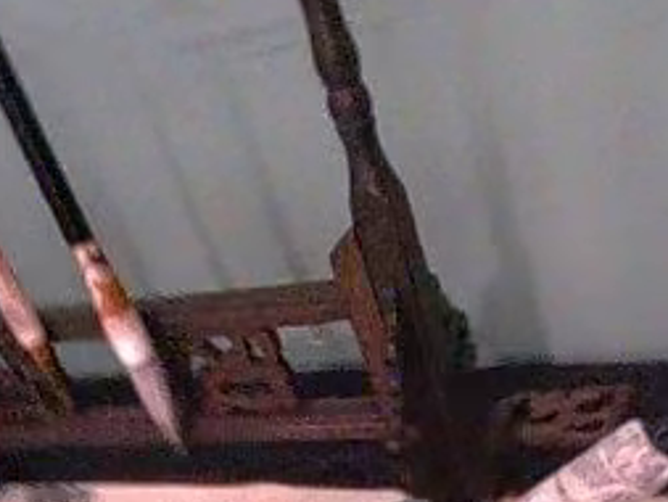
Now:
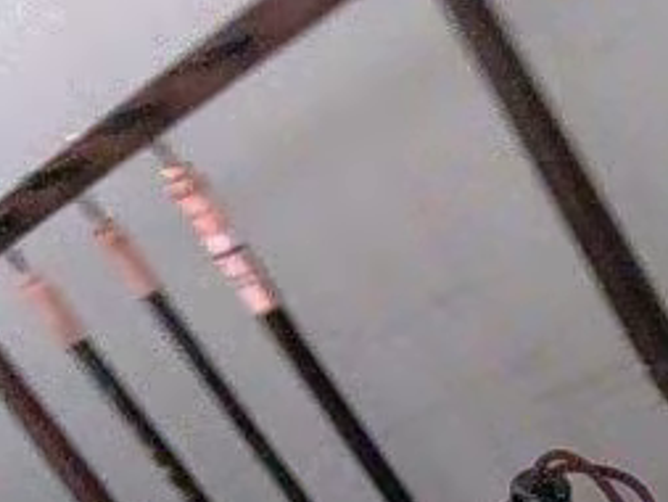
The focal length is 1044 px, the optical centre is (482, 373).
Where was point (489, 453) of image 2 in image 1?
[124, 90]
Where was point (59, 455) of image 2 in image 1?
out of view
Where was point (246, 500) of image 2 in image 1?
out of view
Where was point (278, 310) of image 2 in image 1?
out of view
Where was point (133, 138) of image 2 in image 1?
out of view
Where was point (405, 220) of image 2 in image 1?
out of view
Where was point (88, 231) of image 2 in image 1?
out of view
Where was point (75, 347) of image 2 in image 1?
out of view
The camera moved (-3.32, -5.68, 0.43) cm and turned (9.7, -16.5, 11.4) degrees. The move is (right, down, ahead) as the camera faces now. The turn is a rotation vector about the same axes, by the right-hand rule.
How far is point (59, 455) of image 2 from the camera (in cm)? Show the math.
Match in image 1: out of view, so can't triangulate
Depth ≈ 40.7 cm
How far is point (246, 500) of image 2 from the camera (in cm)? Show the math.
Match in image 1: out of view, so can't triangulate
Depth ≈ 58.8 cm
